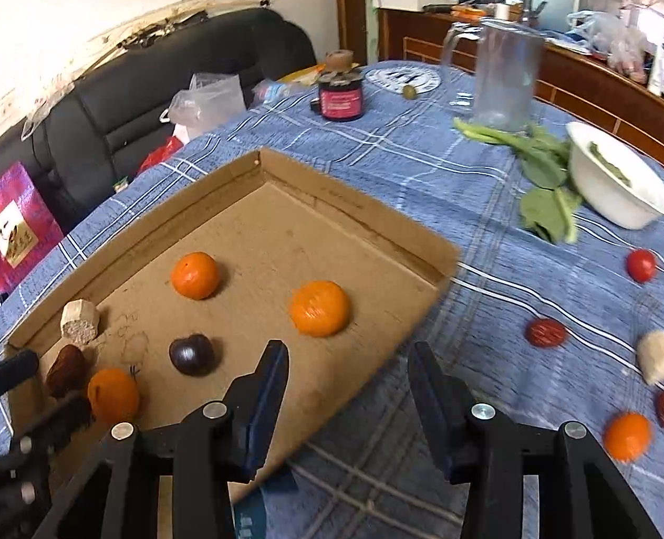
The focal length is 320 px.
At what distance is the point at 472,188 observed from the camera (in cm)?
26.1

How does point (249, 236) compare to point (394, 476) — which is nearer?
point (394, 476)

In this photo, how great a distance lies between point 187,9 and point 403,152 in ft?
4.06

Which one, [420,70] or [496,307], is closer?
[496,307]

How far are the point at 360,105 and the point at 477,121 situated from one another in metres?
0.15

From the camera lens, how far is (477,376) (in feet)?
0.55

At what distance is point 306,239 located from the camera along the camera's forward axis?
24.5 cm

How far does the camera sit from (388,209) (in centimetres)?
20.3

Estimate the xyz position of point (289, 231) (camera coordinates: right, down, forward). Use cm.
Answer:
(-3.3, -3.0, 25.2)

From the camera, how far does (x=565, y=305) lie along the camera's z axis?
189mm

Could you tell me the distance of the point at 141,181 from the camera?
32.3 centimetres

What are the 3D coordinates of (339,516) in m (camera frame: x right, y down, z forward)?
(0.002, 0.123, 0.126)

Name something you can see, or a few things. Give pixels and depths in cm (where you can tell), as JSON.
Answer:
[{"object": "white bowl", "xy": [619, 189]}, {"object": "small tomato", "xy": [641, 266]}, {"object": "blue checked tablecloth", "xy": [456, 197], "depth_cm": 25.0}, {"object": "dark jar", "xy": [342, 98], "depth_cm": 35.3}, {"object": "clear jug", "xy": [506, 76]}]

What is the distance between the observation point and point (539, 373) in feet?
0.52

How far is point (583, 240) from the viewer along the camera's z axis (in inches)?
8.82

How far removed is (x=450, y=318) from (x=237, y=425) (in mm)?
157

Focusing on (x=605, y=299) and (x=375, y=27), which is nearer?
(x=605, y=299)
